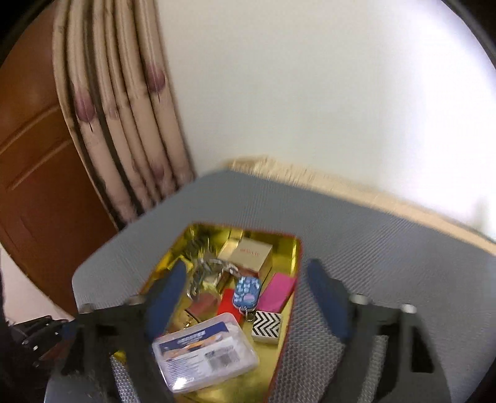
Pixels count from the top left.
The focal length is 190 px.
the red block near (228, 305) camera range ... 8.5 inches.
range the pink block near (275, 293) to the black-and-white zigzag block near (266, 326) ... 2.2 inches.
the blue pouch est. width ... 1.2 inches.
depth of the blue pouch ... 8.0 inches.
